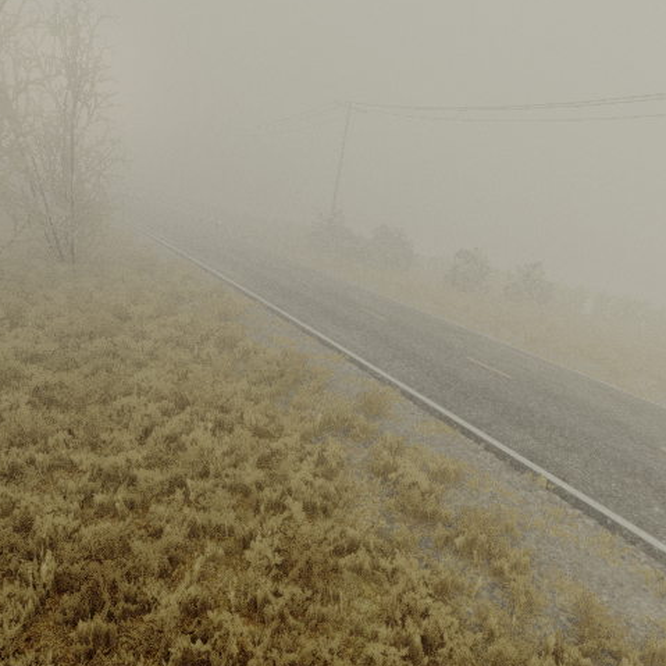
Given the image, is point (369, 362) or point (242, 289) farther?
point (242, 289)

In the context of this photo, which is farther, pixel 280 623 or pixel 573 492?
pixel 573 492

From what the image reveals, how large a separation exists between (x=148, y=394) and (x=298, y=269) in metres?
18.3

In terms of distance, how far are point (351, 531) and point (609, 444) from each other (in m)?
6.80

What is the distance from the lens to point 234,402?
32.0 ft

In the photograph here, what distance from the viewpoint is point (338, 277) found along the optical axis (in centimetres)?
2684

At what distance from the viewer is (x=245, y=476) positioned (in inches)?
288

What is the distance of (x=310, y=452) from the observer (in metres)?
8.23

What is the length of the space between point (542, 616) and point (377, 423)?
436 cm

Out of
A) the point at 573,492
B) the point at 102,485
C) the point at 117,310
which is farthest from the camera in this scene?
the point at 117,310

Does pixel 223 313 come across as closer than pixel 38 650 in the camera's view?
No

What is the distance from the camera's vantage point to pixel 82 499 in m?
6.49

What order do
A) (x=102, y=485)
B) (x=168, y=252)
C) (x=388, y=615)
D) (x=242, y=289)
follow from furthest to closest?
(x=168, y=252) > (x=242, y=289) > (x=102, y=485) > (x=388, y=615)

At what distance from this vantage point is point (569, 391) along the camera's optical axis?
41.4 feet

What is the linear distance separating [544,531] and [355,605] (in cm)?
343

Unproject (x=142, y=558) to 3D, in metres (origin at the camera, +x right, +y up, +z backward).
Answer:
(-2.16, -2.57, -5.26)

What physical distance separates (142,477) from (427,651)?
4.57 meters

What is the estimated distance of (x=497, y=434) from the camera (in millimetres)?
9658

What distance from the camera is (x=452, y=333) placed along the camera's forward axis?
17337mm

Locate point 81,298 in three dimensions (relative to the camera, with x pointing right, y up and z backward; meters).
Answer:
(-7.64, 1.07, -13.98)
